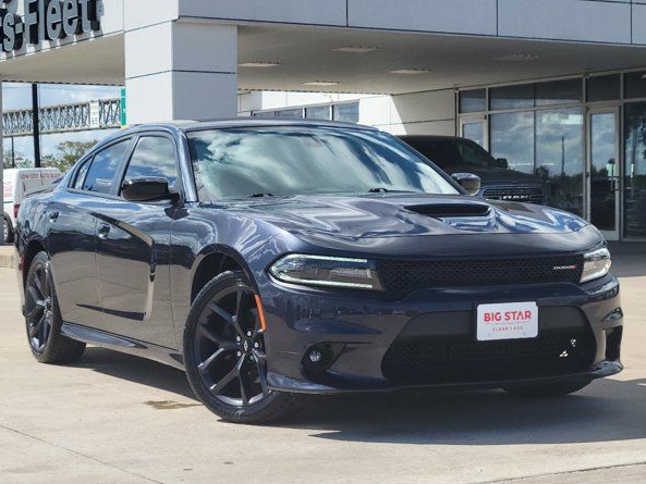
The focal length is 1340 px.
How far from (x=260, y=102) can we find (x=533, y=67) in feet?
35.4

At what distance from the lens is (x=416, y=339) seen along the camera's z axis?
5.85 meters

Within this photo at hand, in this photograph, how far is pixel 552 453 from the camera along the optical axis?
5.62 m

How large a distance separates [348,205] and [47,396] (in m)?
2.13

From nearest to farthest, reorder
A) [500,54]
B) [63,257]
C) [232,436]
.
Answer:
[232,436]
[63,257]
[500,54]

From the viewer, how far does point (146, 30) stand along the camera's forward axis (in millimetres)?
18151

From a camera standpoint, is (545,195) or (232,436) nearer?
(232,436)

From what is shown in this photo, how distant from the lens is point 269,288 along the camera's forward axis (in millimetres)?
5984

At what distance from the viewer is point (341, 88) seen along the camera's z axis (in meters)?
28.6

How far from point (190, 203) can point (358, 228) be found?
4.10ft

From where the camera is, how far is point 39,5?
21232 millimetres

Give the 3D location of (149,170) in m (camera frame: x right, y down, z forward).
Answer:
(-0.99, -0.41, 7.66)

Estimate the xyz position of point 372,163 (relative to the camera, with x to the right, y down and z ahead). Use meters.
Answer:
(0.27, -0.43, 7.43)

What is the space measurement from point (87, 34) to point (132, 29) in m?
1.55

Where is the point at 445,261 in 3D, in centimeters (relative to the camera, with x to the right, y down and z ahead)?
(54, 9, 594)

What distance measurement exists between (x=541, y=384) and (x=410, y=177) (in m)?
1.59

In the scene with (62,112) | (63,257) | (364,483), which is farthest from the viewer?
(62,112)

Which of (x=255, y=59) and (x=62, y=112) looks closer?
(x=255, y=59)

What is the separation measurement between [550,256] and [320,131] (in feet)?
6.23

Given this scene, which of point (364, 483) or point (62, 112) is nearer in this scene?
point (364, 483)

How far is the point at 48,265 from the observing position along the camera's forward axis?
27.7 feet

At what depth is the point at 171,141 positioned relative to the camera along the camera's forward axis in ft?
24.6

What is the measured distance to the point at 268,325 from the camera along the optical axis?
236 inches
